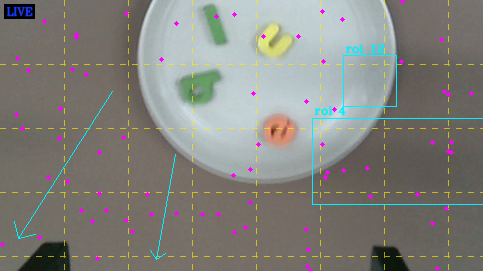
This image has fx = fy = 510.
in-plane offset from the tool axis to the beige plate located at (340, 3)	Right: 8 centimeters; up: 8 centimeters
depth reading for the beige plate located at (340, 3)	40 centimeters
